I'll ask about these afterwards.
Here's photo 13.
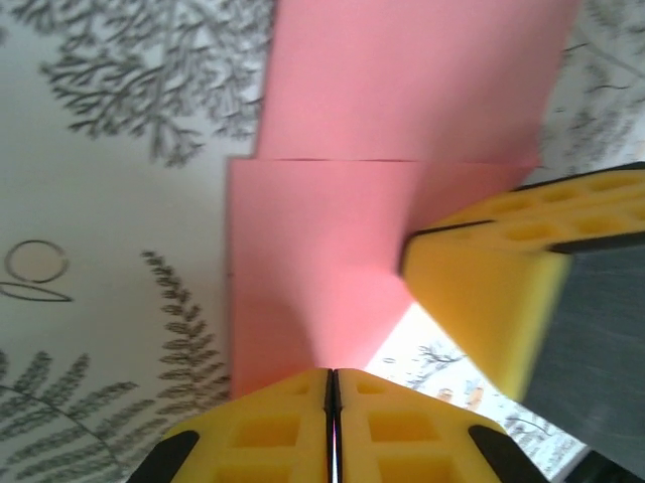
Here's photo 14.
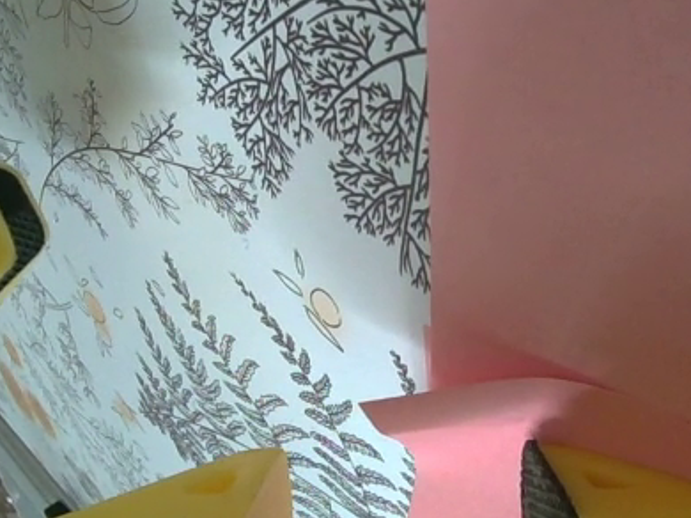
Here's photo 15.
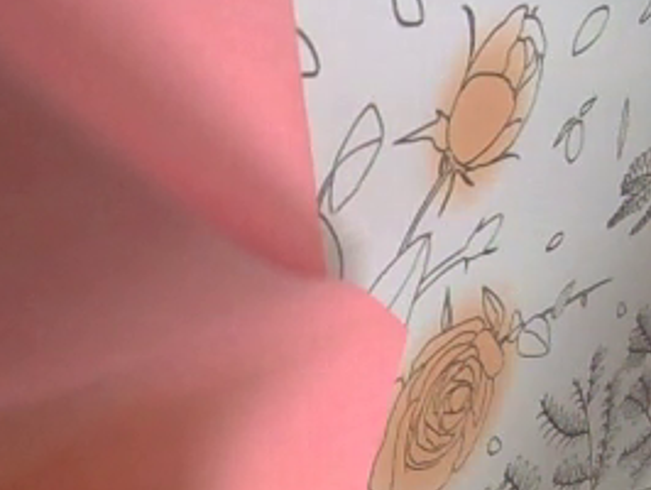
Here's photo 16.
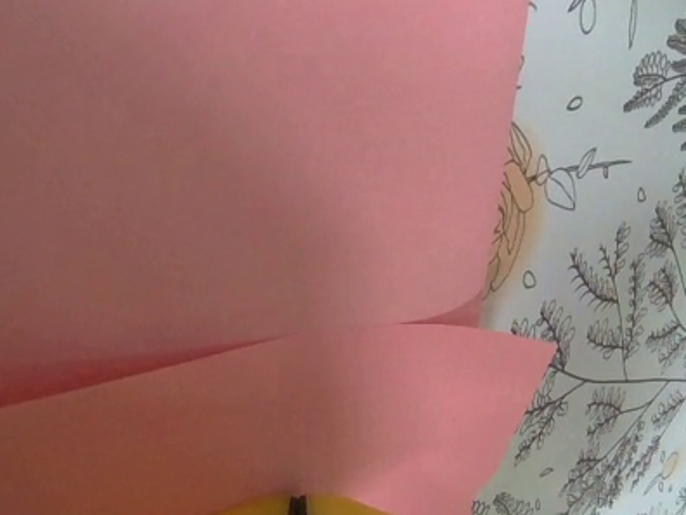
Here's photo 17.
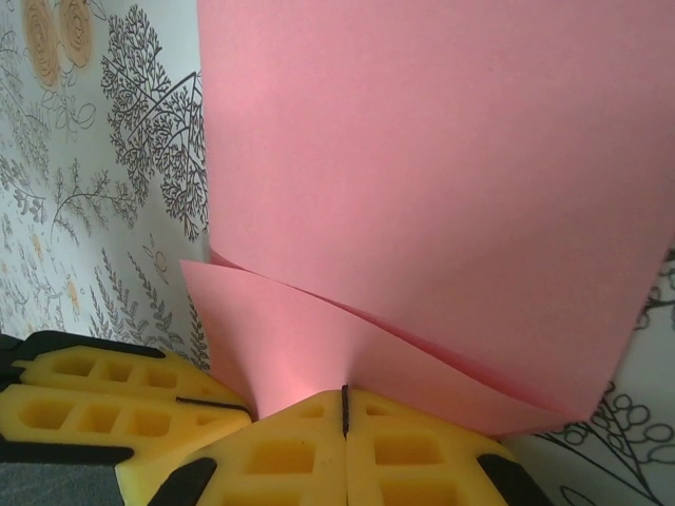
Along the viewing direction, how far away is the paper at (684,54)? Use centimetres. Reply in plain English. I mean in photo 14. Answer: The paper at (684,54) sits 5.6 cm from the camera.
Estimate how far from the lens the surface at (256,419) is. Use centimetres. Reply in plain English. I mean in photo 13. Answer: The surface at (256,419) has a depth from the camera of 7.0 cm.
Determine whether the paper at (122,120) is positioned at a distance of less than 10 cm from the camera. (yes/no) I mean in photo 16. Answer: yes
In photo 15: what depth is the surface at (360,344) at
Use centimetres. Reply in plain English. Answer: The distance from the camera to the surface at (360,344) is 9.8 cm.
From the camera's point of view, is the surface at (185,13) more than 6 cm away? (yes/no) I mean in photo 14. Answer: yes
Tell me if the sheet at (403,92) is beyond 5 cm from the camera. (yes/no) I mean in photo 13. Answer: yes
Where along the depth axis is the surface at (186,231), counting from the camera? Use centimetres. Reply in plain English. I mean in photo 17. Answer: Along the camera's viewing axis, the surface at (186,231) is 12.7 cm out.
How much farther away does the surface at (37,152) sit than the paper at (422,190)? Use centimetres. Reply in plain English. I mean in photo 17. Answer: The depth gap between the paper at (422,190) and the farther surface at (37,152) is 14.5 cm.
